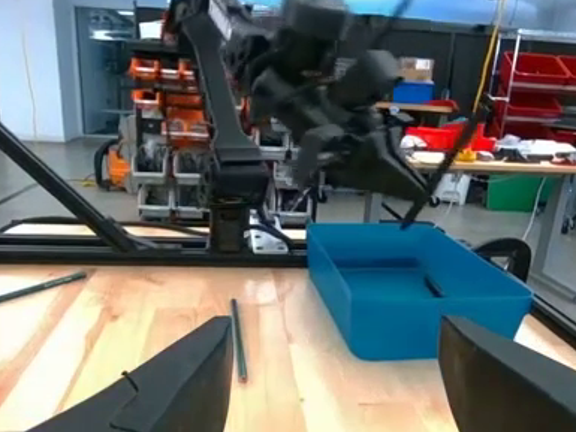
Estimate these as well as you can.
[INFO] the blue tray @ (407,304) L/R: right
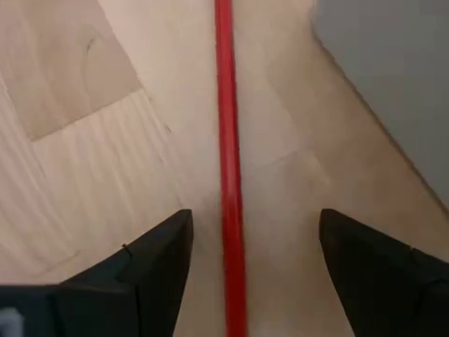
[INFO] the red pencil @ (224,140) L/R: left
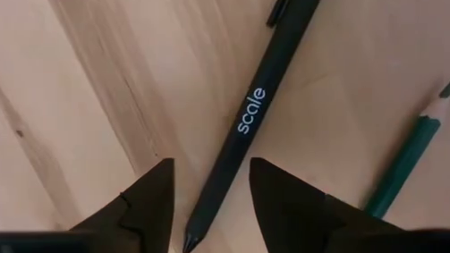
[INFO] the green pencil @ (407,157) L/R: right
